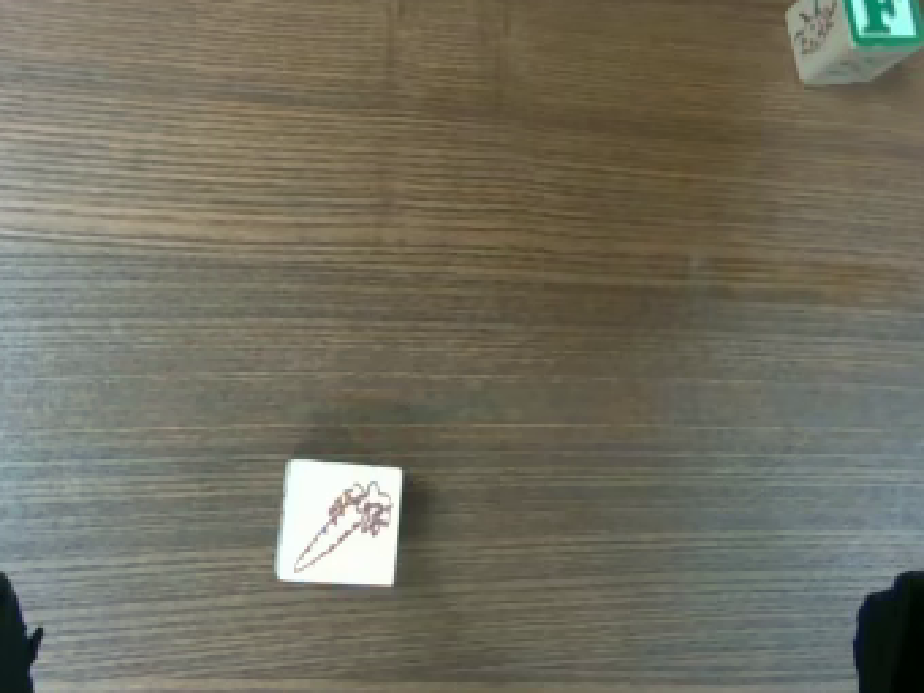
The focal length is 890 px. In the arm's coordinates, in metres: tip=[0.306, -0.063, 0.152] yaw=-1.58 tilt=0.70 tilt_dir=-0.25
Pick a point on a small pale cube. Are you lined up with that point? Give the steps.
Small pale cube: pixel (338, 495)
Where the gripper would land if lowered vertically: (347, 551)
Error right in the image: about -0.003 m
Error up in the image: about 0.014 m
Image right, in the arm's axes = (cos(yaw), sin(yaw)) = (cos(-1.58), sin(-1.58)) = (-0.009, -1.000)
Image up, in the arm's axes = (-sin(yaw), cos(yaw)) = (1.000, -0.009)
Move = error right * image right + error up * image up = -0.003 * (-0.009, -1.000) + 0.014 * (1.000, -0.009) = (0.014, 0.003) m
Target = tip + move = (0.306, -0.063) + (0.014, 0.003) = (0.320, -0.060) m
Length of the move = sqrt(0.014^2 + 0.003^2) = 0.014 m
Lined up (within 0.02 m)? 0.014 < 0.02, so yes
